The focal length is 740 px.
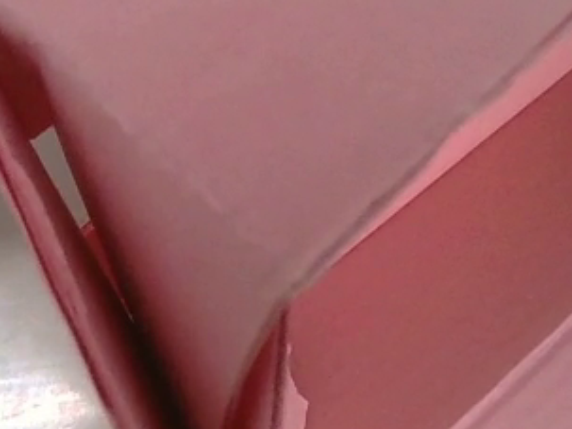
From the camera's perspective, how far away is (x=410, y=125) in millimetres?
64

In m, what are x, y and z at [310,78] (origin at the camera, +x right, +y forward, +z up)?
(0.002, 0.070, 0.013)

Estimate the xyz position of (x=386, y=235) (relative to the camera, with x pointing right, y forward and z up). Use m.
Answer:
(0.021, 0.165, -0.004)

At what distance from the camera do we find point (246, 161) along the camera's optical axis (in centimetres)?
6.5

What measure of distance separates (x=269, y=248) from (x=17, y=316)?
7.2 centimetres

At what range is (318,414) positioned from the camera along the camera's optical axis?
0.164 meters

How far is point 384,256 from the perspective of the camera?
6.54 inches

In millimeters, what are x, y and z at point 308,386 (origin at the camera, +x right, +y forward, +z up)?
(5, 161, -37)

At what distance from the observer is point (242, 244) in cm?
6.1

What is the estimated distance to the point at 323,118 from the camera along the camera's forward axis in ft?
0.217

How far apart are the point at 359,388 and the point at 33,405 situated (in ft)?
0.253

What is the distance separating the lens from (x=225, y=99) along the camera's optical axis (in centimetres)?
7.0

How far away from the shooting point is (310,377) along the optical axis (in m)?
0.160

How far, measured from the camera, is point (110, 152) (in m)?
0.075
